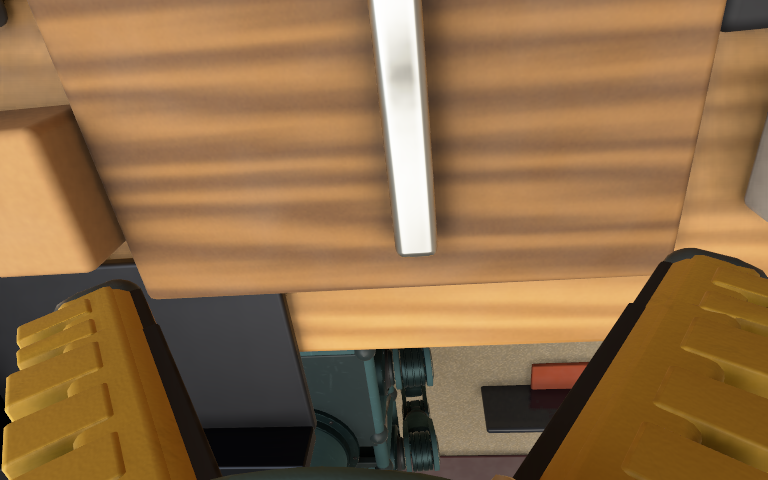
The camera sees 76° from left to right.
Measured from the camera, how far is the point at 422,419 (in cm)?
107.0

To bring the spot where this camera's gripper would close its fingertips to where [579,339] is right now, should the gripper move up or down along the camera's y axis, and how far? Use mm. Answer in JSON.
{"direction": "down", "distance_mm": 48}

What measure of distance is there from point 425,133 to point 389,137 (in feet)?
0.054

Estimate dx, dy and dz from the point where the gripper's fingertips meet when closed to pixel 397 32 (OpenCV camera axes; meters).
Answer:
(0.003, -0.103, 0.085)

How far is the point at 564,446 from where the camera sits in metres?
0.065

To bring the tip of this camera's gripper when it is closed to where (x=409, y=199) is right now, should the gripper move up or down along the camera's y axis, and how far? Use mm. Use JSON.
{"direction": "up", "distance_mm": 38}

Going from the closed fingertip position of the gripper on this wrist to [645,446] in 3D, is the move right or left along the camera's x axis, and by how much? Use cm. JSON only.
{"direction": "right", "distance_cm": 3.0}

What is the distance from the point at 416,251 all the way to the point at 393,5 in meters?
0.114

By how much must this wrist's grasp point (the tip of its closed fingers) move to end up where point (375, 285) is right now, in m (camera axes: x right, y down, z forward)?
(-0.007, 0.008, 0.175)

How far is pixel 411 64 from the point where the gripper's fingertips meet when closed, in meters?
0.130

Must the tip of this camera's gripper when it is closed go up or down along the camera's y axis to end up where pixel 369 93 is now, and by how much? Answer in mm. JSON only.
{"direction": "up", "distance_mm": 89}

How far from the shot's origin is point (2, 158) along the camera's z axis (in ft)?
0.764

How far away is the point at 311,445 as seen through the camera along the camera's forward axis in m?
0.367

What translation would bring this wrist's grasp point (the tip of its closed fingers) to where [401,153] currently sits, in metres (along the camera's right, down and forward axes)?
(0.006, -0.058, 0.110)

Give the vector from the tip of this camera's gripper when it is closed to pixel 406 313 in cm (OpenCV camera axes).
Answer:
(1.3, 3.1, 21.5)

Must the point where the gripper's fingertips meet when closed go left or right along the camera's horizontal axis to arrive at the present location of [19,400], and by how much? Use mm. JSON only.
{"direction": "left", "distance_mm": 61}

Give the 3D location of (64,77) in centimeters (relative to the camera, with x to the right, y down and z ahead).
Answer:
(-15.6, -7.9, 24.2)

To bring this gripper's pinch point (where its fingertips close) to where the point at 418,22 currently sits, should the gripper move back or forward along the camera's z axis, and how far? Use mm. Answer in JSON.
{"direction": "forward", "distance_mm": 84}

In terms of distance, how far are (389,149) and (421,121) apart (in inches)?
0.76

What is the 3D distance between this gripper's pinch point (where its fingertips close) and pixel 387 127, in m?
0.126
